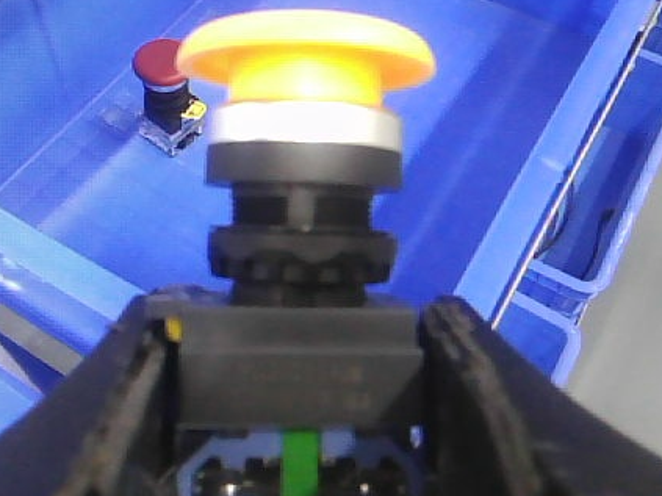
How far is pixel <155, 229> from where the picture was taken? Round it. 48 centimetres
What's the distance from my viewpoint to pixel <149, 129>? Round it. 51 centimetres
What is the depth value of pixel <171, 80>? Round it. 45 centimetres
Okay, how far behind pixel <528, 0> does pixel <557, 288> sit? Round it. 37 centimetres
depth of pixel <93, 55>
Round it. 51 centimetres
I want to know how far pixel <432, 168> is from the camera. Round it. 52 centimetres
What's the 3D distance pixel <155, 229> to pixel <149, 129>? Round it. 8 centimetres
